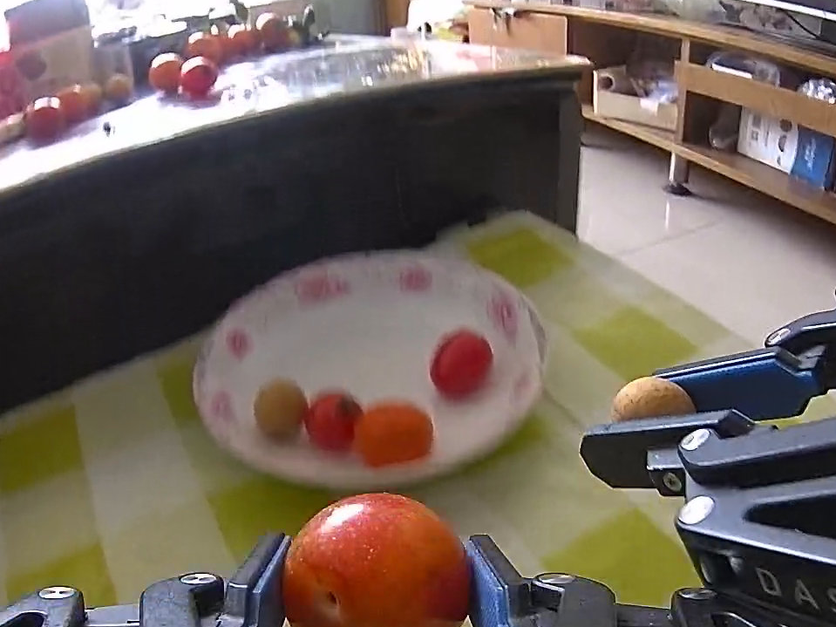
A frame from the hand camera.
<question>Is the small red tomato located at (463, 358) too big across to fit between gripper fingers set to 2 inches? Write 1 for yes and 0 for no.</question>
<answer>0</answer>
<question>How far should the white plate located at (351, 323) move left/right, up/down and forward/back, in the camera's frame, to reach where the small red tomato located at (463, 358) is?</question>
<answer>2.3 inches to the right; 0.9 inches down; 2.4 inches back</answer>
